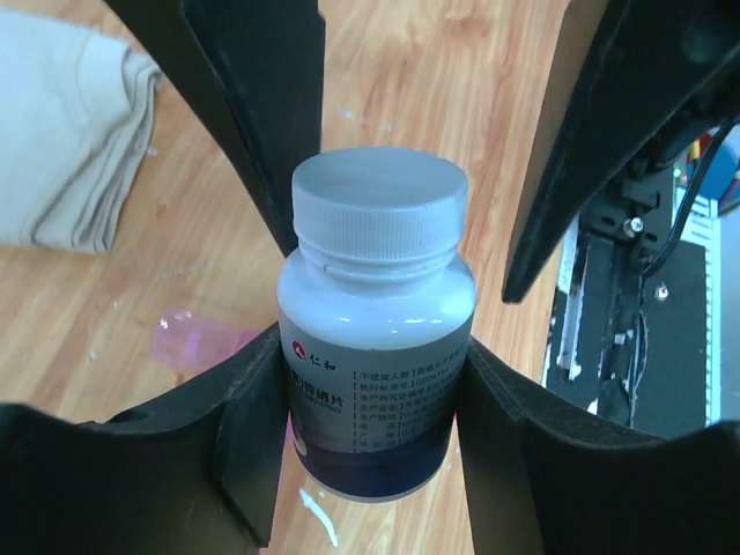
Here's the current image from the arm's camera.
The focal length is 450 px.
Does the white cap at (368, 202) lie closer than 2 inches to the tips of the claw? no
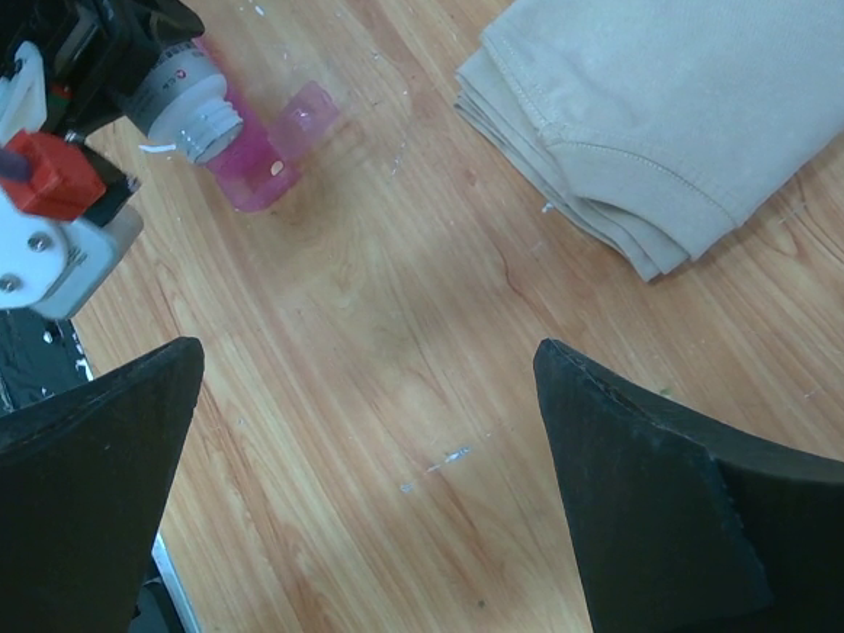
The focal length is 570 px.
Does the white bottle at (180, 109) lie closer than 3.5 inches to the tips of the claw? no
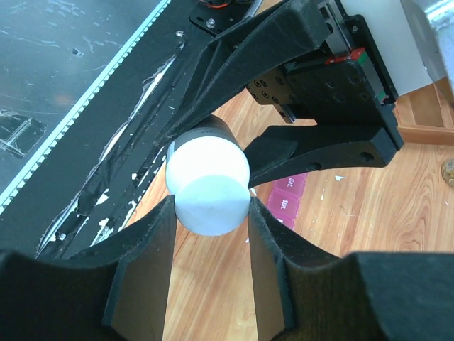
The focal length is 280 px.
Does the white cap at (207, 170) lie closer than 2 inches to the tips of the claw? yes
